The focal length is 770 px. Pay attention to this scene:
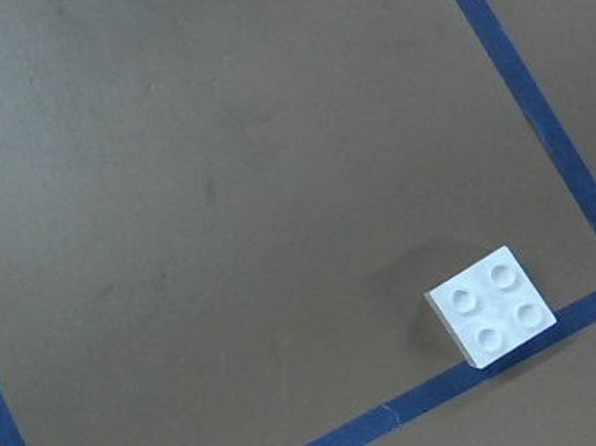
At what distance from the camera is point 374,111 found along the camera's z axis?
0.30 meters

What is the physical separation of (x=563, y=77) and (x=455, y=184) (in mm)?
58

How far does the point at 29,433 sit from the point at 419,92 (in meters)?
0.20

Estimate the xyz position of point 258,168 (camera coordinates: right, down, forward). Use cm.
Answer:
(-1.6, -2.1, 30.2)

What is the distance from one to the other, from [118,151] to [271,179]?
62 mm

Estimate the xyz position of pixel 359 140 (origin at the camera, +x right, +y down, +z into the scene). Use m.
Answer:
(0.024, -0.032, 0.302)

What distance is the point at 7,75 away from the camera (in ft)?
1.02

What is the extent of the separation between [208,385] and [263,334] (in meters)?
0.03

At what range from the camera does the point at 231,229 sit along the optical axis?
11.81 inches

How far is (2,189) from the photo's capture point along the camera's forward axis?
1.003 feet

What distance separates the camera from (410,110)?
30.2cm

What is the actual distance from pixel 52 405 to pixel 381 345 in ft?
0.42

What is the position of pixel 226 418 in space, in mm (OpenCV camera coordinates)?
(-27, 75, 291)

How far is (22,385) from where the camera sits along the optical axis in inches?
11.65

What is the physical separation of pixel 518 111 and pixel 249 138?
0.339 feet

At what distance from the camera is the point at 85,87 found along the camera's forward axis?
30.9 cm

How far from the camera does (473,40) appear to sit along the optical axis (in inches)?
11.98

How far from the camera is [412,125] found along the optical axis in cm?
30.2
